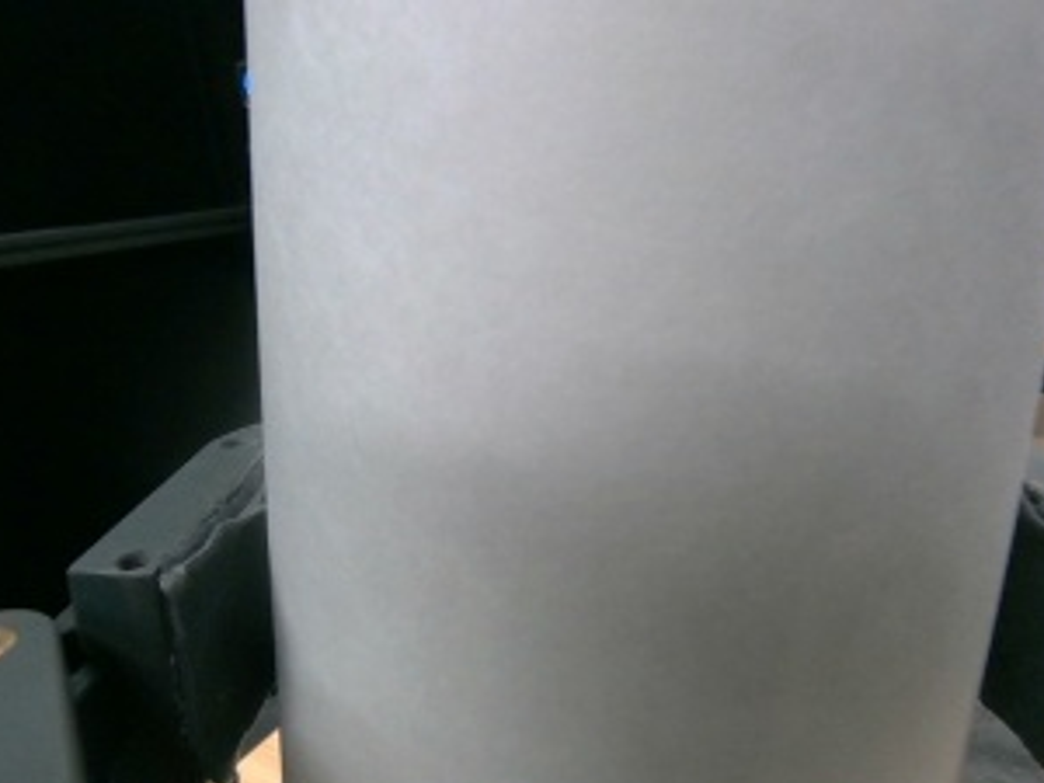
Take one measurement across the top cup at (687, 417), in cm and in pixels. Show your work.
Physical size ~ 6.2 cm
Opposite edges: (262, 417), (1031, 417)
Apparent size = 1031 - 262 = 769 px
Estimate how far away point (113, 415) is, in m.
1.116
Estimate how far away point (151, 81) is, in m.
1.115
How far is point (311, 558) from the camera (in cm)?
6.2
